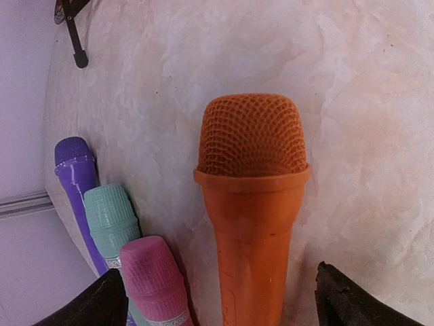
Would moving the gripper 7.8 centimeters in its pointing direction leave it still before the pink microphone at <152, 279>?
No

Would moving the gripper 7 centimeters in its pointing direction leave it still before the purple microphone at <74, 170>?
Yes

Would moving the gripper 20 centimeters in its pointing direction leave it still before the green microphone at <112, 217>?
No

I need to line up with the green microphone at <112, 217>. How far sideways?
Left: 87 millimeters

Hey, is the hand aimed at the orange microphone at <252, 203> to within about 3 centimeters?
No

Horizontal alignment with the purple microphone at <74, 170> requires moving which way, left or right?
Left

